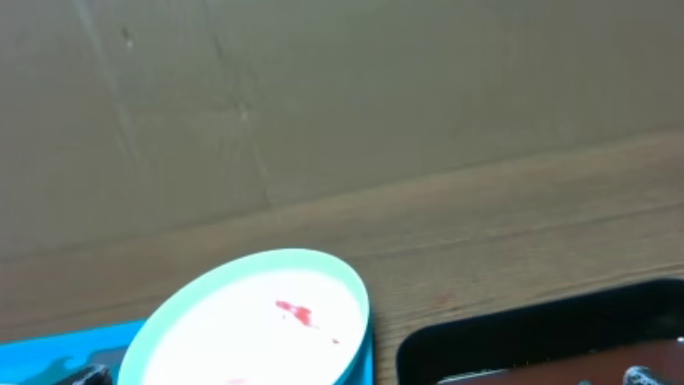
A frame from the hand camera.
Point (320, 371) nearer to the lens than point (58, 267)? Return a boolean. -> true
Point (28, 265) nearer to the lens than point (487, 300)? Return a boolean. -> false
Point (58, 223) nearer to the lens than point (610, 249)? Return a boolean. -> false
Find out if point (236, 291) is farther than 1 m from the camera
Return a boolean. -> false
